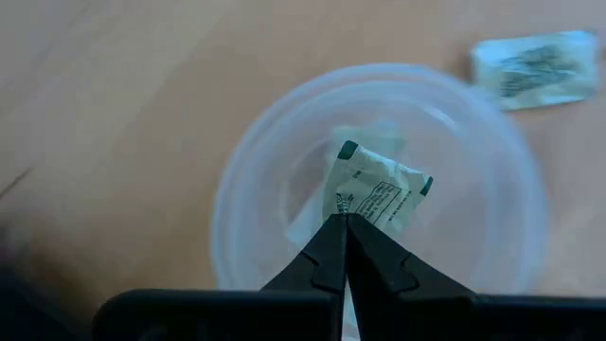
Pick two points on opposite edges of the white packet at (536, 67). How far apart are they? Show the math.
True size: about 3.2 cm
Opposite edges: (533, 36), (541, 105)
Size in pixels = sqrt((541 - 533)^2 + (105 - 36)^2) = 69 px
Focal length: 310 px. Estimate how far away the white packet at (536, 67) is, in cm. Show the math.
Depth = focal length * true size / size in pixels = 310 * 3.2 / 69 = 14.4 cm
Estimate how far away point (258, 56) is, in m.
0.130
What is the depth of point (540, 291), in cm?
15.1
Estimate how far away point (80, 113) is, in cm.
12.6
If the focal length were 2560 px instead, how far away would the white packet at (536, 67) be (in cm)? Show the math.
Depth = focal length * true size / size in pixels = 2560 * 3.2 / 69 = 118.7 cm
